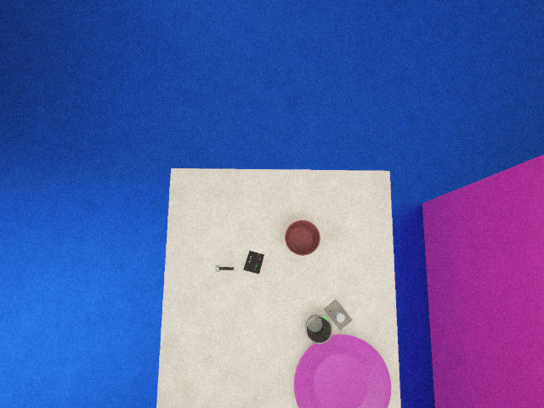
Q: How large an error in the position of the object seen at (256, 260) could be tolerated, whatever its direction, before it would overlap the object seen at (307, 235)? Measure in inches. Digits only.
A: 2.8
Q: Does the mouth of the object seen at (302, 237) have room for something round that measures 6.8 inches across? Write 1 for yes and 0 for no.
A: 0
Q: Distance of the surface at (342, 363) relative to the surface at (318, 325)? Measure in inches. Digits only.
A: 4.5
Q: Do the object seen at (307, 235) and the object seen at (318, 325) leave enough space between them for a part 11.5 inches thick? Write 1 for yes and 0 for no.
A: 0
